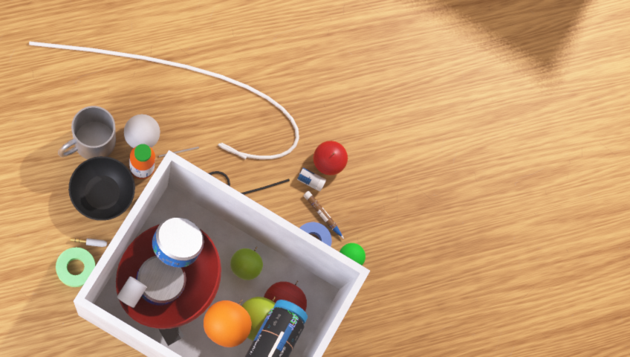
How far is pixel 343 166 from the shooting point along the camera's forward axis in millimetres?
2362

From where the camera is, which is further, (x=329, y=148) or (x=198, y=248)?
(x=329, y=148)

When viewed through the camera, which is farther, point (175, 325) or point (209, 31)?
point (209, 31)

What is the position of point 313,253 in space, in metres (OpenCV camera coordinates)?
(-0.003, 0.131, 2.200)

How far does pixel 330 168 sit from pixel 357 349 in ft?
1.11

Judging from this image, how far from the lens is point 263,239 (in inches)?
91.14

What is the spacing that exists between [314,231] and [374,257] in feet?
0.42

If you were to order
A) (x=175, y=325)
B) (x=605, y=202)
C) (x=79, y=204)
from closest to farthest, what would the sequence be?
(x=175, y=325), (x=79, y=204), (x=605, y=202)

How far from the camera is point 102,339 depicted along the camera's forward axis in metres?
2.27

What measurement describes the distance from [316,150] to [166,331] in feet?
1.44

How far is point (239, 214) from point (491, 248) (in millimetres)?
512

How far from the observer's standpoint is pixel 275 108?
7.919ft

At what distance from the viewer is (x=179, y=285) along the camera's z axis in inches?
86.58

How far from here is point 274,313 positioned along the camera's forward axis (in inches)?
84.49

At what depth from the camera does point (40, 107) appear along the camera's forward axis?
2.35 metres

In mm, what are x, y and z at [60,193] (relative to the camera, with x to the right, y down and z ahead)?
(-470, 27, 2320)

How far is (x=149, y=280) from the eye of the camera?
2189mm
